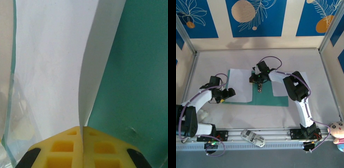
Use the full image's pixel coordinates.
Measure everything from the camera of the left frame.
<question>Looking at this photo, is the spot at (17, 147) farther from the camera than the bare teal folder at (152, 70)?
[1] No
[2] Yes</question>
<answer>[2] Yes</answer>
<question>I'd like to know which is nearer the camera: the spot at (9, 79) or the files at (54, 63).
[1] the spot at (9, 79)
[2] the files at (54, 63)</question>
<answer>[2] the files at (54, 63)</answer>
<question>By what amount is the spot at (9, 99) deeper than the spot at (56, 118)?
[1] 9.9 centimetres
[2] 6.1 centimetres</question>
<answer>[1] 9.9 centimetres</answer>
